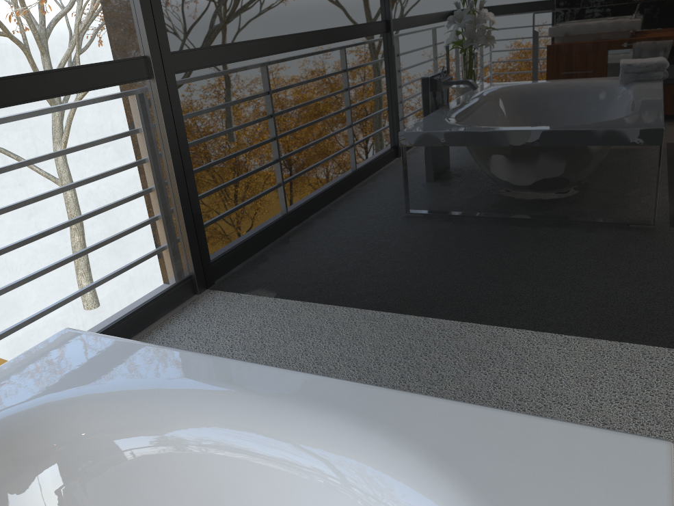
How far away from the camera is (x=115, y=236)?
5767 mm

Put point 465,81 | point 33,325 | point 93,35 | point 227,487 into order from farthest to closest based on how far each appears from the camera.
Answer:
point 93,35 > point 33,325 > point 465,81 > point 227,487

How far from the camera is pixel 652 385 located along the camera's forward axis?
1.86m

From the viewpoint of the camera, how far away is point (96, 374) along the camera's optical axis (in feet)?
4.19

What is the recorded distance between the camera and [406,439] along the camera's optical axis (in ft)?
3.23

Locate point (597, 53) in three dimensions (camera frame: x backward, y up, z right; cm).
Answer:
(-181, 59, 78)

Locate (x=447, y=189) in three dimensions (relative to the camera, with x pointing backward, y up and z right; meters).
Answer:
(-2.18, 0.23, 0.40)

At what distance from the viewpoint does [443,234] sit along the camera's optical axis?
7.37ft

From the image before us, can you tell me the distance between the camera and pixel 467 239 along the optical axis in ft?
7.26

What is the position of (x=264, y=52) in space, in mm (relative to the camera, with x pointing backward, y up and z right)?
(-2294, 760, -277)

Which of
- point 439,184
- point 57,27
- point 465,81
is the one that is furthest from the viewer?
point 57,27

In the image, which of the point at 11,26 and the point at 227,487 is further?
the point at 11,26

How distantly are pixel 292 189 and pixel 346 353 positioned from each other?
0.71 metres

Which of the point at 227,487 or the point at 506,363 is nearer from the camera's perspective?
the point at 227,487

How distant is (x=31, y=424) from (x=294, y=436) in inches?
20.6

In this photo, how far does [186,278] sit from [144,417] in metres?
1.66

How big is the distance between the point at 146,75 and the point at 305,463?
76.5 inches

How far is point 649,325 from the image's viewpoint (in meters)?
2.04

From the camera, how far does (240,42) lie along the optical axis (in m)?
2.32

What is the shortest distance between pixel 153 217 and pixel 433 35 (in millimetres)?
5058

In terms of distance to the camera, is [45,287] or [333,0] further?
[45,287]

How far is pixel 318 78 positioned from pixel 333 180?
389mm

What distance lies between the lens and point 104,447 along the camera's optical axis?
1.16m
